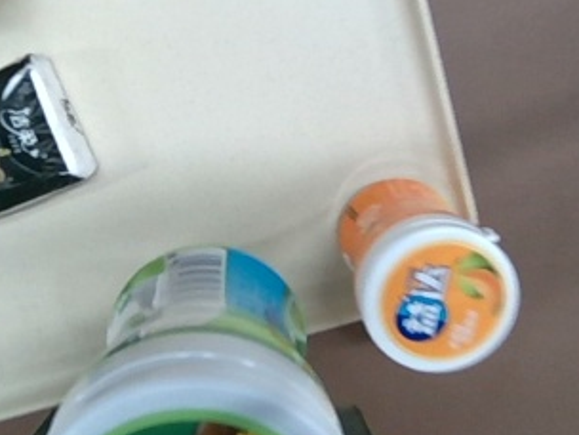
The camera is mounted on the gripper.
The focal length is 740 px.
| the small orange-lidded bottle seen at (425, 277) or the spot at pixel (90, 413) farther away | the small orange-lidded bottle seen at (425, 277) |
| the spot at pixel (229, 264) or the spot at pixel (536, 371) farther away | the spot at pixel (536, 371) |
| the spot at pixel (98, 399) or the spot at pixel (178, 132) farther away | the spot at pixel (178, 132) |
